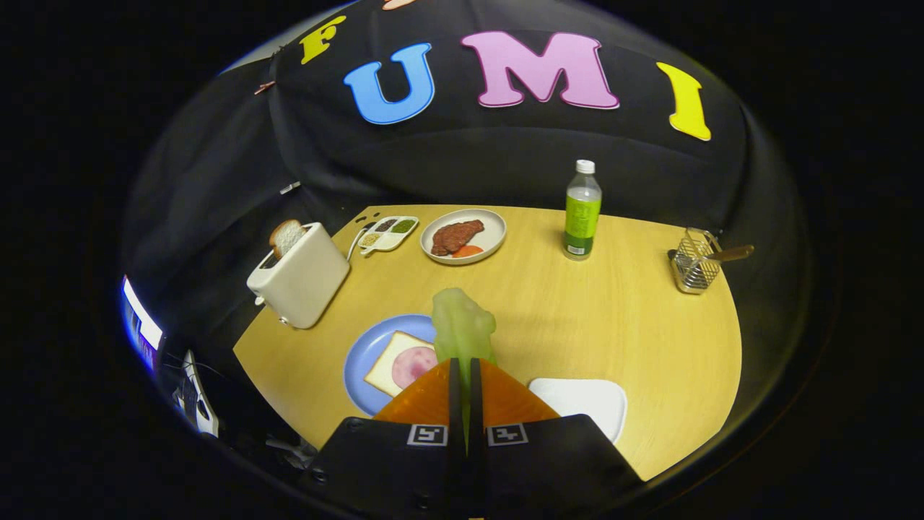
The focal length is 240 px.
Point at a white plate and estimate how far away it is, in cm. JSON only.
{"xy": [489, 239], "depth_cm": 53.5}
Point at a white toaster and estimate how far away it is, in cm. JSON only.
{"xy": [293, 282], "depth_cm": 36.4}
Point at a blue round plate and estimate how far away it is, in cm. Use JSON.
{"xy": [415, 323], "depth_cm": 37.6}
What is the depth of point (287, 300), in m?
0.35
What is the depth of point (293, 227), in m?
0.39
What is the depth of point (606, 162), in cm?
48.1
